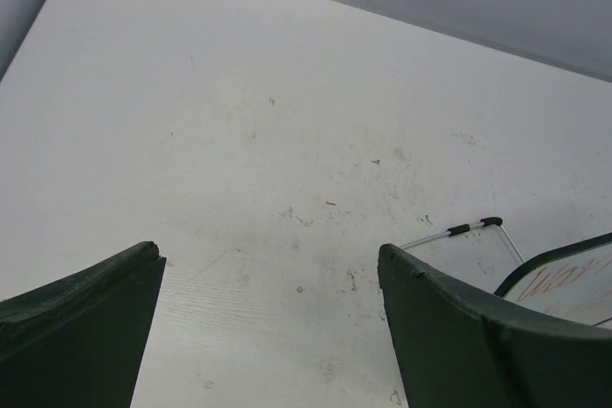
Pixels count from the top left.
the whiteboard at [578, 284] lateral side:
right
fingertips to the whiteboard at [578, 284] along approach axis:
5.0 cm
